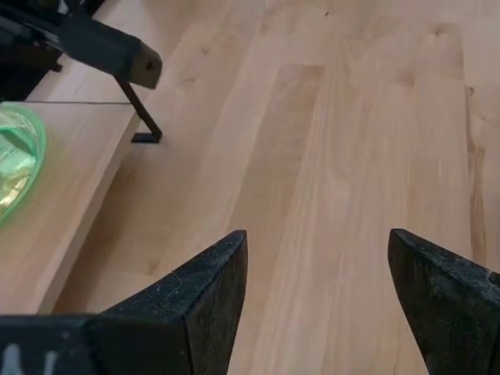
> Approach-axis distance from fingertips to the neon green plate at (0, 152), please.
18 cm
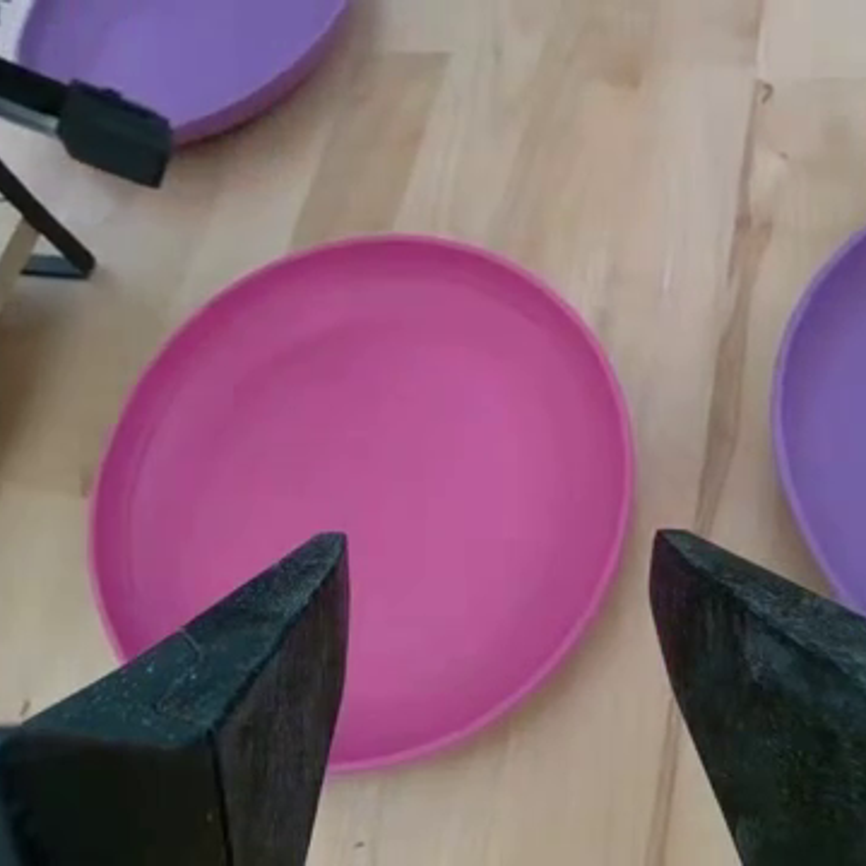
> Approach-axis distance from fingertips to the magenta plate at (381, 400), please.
19 cm
